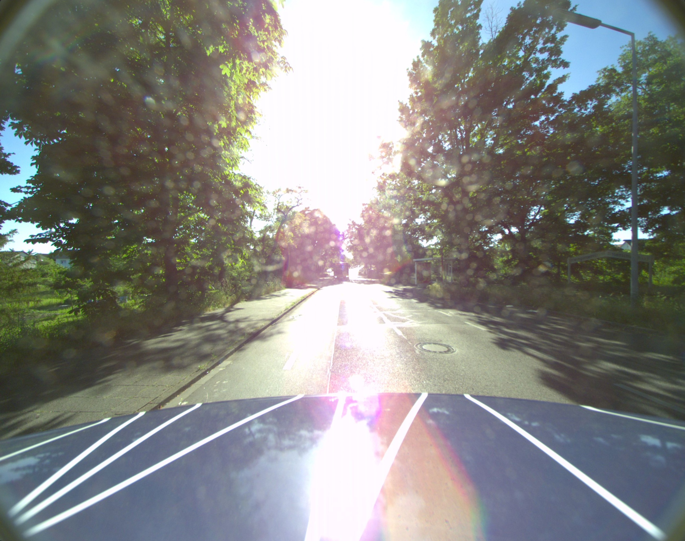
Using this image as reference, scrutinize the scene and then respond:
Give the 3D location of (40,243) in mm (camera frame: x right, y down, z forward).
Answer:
(-8442, -833, 6682)

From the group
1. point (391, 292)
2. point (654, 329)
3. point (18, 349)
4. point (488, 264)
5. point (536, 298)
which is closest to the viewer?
point (18, 349)

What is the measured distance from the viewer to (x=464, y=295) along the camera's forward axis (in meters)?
12.0

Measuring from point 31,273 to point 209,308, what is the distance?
6.39 meters

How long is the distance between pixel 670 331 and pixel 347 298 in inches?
450

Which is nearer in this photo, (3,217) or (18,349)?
(18,349)

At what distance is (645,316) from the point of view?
19.5ft

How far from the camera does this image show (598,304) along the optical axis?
7655mm

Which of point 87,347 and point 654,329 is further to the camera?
point 654,329

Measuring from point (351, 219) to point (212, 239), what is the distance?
3898cm

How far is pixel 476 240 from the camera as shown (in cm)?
3043

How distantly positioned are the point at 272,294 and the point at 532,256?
75.9 feet

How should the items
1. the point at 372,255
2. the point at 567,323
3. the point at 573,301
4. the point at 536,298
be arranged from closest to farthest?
the point at 567,323 < the point at 573,301 < the point at 536,298 < the point at 372,255

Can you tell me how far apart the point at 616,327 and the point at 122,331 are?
12.3m

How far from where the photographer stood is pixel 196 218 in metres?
11.6

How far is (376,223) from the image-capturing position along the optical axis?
31.8 m

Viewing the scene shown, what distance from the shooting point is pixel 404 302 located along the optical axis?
1217 centimetres

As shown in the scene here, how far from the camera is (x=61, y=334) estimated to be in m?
5.08

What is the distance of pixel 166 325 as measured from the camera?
270 inches

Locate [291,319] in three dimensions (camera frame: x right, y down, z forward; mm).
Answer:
(-1895, 1670, 8703)

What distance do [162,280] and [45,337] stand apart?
5.25m

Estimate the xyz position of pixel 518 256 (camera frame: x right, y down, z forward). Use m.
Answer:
(16.81, -1.64, 23.09)

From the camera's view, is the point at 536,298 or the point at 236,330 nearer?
the point at 236,330
